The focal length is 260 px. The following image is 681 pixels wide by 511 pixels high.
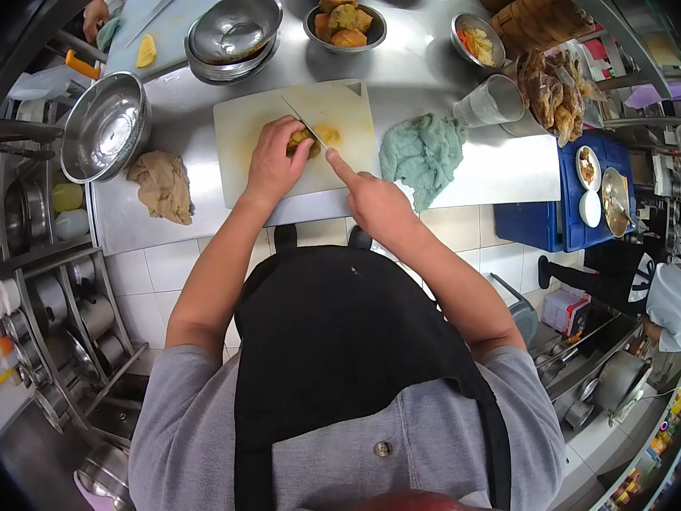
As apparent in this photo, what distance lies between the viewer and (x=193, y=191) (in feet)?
1.431

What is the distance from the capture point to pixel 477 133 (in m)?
0.460

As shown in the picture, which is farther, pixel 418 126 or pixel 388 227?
pixel 418 126

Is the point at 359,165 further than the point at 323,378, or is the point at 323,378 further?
the point at 359,165

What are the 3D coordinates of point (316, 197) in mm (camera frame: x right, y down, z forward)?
(-45, -106, 470)

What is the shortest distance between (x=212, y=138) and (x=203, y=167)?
0.184 ft

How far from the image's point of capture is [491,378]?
23.6cm

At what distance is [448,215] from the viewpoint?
1.420m

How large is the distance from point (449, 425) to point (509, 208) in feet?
4.679

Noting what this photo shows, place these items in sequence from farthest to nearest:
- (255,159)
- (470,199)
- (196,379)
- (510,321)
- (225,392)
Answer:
(470,199), (255,159), (510,321), (196,379), (225,392)

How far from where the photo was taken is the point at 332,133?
429 millimetres

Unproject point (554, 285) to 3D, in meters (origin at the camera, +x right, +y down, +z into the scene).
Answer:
(1.777, 0.256, 1.625)

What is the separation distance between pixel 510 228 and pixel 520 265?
0.439 m

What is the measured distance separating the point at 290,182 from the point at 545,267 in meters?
1.930

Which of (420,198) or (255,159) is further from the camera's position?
(420,198)

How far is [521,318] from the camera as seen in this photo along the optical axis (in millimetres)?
1101

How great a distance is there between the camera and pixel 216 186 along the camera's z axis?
43.5cm

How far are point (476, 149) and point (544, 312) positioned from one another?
1871 millimetres

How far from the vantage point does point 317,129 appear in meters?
0.426

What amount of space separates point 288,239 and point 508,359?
3.635 ft

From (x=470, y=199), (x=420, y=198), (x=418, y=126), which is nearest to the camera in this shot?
(x=418, y=126)

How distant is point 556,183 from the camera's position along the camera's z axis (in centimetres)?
50.5

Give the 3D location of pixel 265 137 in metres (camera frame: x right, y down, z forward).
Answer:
(-0.116, -0.182, 0.364)
